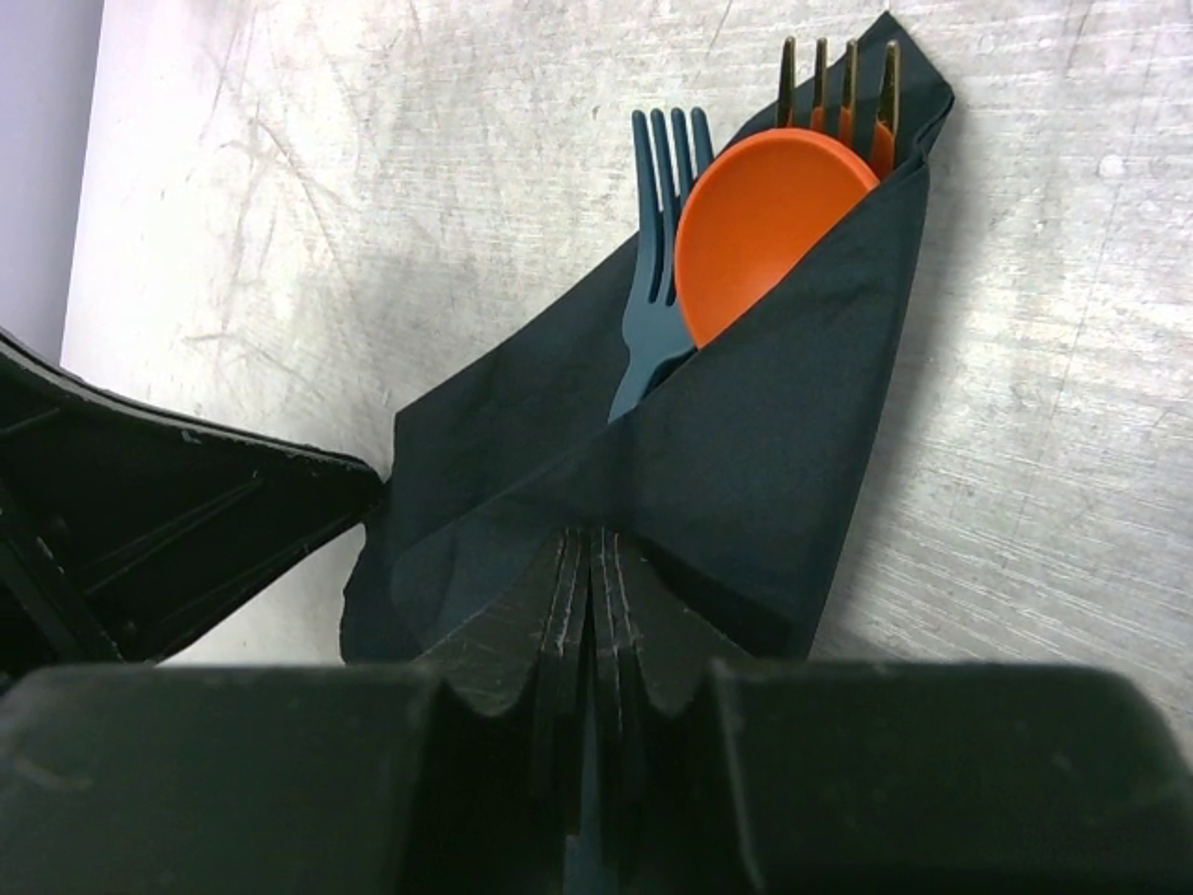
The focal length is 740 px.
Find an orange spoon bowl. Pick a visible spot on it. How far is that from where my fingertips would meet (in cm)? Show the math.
Where the fingertips would meet: pixel (578, 537), depth ≈ 14.9 cm
Orange spoon bowl: pixel (776, 191), depth ≈ 12.1 cm
Ahead = object depth - fingertip depth = 12.1 - 14.9 = -2.8 cm
Right of the fingertips ≈ 3.3 cm
Down from the fingertips ≈ -6.1 cm
Distance = √(ahead² + right² + down²) = √((-2.8)² + 3.3² + (-6.1)²) = 7.5 cm
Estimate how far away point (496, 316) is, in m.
0.195
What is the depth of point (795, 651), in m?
0.127
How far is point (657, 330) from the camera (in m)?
0.149
